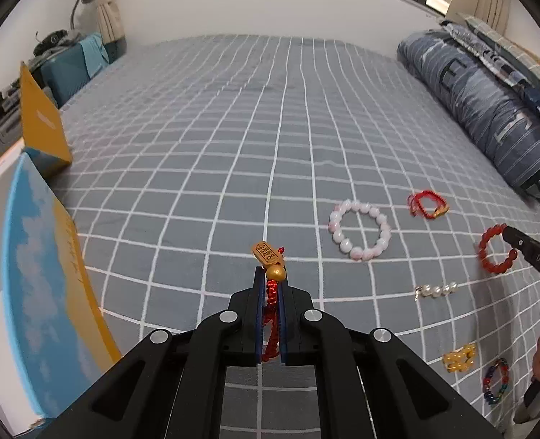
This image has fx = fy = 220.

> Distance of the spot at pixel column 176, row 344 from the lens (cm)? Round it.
6
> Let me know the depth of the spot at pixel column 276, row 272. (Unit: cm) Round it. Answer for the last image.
11
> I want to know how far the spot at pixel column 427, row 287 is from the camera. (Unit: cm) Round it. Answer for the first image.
17
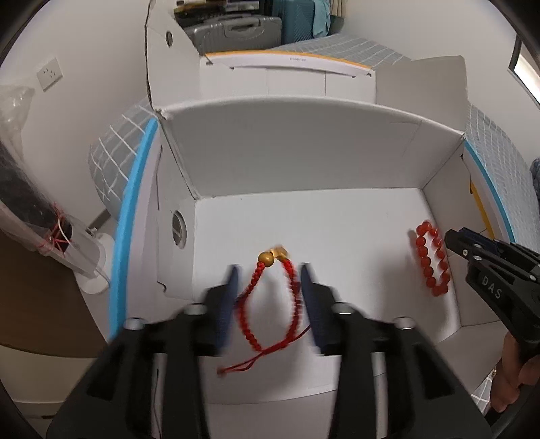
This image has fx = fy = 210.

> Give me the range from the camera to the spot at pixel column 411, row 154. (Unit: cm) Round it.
19
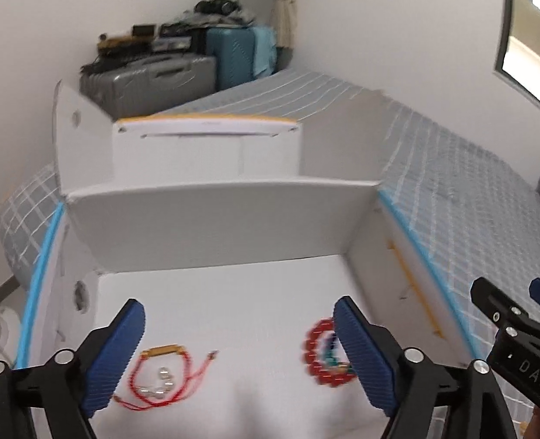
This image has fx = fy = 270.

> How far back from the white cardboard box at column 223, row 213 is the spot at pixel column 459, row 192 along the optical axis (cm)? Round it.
41
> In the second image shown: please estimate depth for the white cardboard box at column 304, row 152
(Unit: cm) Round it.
18
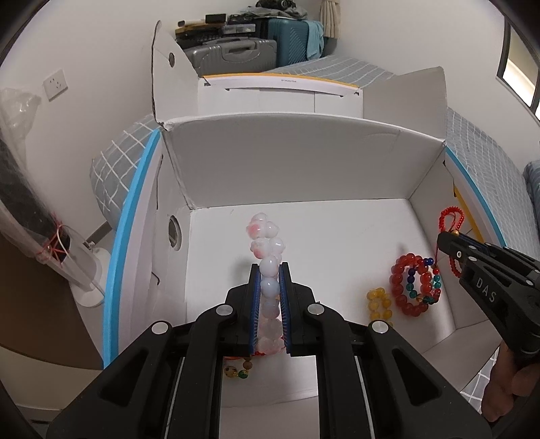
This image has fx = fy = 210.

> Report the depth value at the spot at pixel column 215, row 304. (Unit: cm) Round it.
18
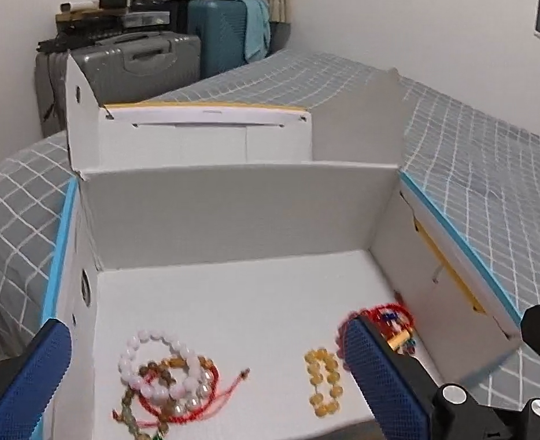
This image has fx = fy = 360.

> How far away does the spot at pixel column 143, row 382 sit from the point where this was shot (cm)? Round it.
24
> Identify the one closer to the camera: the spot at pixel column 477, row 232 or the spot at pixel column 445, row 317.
spot at pixel column 445, row 317
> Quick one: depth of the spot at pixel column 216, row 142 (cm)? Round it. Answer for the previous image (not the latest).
17
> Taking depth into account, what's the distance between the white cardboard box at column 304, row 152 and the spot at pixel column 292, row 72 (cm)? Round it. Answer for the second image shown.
23
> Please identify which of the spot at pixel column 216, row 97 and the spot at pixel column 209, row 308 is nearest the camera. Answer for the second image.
spot at pixel column 209, row 308
